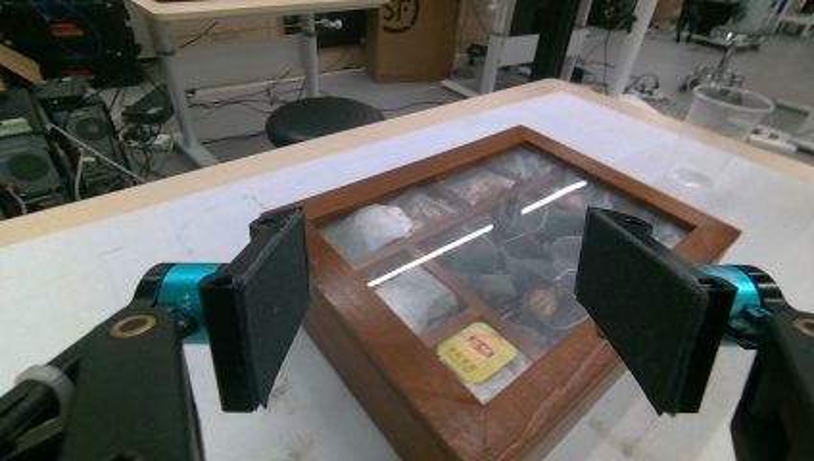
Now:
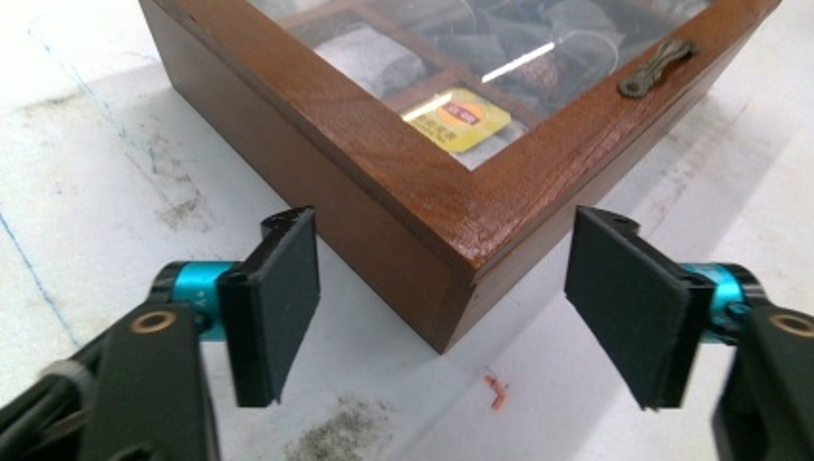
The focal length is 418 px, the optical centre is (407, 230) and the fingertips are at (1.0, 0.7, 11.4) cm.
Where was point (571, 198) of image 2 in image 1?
[558, 422]
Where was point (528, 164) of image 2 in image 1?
[529, 394]
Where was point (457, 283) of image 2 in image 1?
out of view
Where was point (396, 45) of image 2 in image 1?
[438, 282]
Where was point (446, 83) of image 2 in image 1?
[471, 318]
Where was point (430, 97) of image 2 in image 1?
[460, 330]
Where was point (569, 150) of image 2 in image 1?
[559, 380]
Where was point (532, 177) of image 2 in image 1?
[530, 406]
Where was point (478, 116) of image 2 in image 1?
[493, 349]
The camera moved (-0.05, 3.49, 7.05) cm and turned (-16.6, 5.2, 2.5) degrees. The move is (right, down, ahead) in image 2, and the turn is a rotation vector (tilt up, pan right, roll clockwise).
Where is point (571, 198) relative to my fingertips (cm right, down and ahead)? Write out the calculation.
Same point in image 1: (558, 422)
Lens distortion: small
Corrected for the turn = (558, 422) rotated by (16.6, -5.2, -2.5) degrees = (511, 281)
Shift in y = 281 - 198 = 83 px
Pixels from centre = 281 - 230 = 51 px
Depth = (focal length * move down - pixels from centre * move ahead) / shift = (418 * 3.49 - 51 * 7.05) / 83 = (1458.82 - 359.55) / 83 = 1099.27 / 83 = 13.2 cm
Right of the camera = (x - centre x) * depth / focal length = (571 - 407) * 13.2 / 418 = 5.2 cm
Down from the camera = (y - centre y) * depth / focal length = (198 - 230) * 13.2 / 418 = -1.0 cm
Offset = (right, down, depth) - fingertips = (5.2, -1.0, 13.2) - (1.0, 0.7, 11.4) = (4.2, -1.7, 1.8) cm
Between the fingers? no
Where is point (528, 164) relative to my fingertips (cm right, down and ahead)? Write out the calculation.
Same point in image 1: (529, 394)
Lens distortion: small
Corrected for the turn = (529, 394) rotated by (16.6, -5.2, -2.5) degrees = (486, 259)
Shift in y = 259 - 164 = 95 px
Pixels from centre = 259 - 230 = 29 px
Depth = (focal length * move down - pixels from centre * move ahead) / shift = (418 * 3.49 - 29 * 7.05) / 95 = (1458.82 - 204.45) / 95 = 1254.37 / 95 = 13.2 cm
Right of the camera = (x - centre x) * depth / focal length = (528 - 407) * 13.2 / 418 = 3.8 cm
Down from the camera = (y - centre y) * depth / focal length = (164 - 230) * 13.2 / 418 = -2.1 cm
Offset = (right, down, depth) - fingertips = (3.8, -2.1, 13.2) - (1.0, 0.7, 11.4) = (2.8, -2.8, 1.8) cm
Between the fingers? no
